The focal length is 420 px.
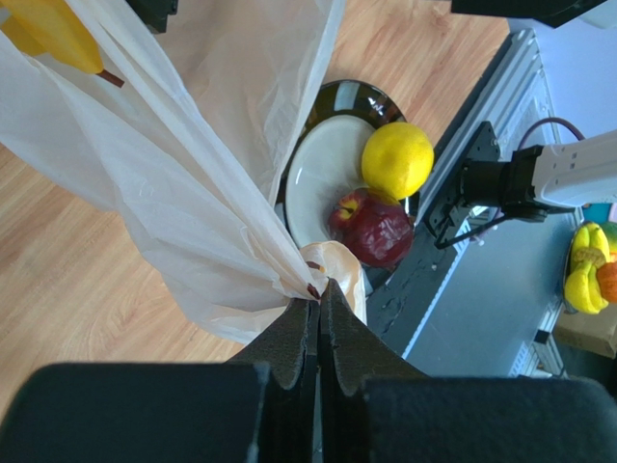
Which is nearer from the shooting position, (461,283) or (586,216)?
(461,283)

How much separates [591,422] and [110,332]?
33.0 centimetres

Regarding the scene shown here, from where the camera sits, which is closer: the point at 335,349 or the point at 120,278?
the point at 335,349

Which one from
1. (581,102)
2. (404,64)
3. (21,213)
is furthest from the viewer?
(581,102)

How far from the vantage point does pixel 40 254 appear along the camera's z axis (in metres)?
0.28

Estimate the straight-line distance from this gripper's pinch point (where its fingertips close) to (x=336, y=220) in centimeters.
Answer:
25.2

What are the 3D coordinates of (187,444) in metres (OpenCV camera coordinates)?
(-0.009, 0.015, 0.030)

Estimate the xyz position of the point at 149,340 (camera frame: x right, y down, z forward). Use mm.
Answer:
(-124, 86, 329)

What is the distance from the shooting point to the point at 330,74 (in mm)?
413

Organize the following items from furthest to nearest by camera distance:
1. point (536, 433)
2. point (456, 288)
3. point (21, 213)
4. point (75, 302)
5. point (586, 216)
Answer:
point (586, 216), point (456, 288), point (75, 302), point (21, 213), point (536, 433)

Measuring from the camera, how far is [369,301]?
1.610 feet

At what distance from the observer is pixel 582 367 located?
10.924ft

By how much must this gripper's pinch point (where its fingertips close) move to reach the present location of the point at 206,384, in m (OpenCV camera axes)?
(-0.012, -0.008, -0.116)

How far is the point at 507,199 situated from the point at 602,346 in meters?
3.09

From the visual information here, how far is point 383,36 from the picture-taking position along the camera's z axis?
17.90 inches

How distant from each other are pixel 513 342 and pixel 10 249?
31.47 inches

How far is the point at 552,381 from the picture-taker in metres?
0.03

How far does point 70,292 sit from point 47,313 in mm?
19

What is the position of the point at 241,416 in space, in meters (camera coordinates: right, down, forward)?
(-0.005, 0.014, 0.032)

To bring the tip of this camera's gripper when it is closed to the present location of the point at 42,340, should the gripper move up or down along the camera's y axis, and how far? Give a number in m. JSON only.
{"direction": "down", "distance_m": 0.053}

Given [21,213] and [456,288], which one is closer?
[21,213]

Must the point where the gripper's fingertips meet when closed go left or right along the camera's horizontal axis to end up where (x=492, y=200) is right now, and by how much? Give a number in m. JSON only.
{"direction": "right", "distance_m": 0.241}

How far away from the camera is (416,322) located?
55.6cm

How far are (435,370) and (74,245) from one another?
0.51 m

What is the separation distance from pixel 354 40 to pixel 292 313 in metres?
0.39

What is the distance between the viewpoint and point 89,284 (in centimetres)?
29.6

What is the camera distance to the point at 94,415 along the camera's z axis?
0.03 metres
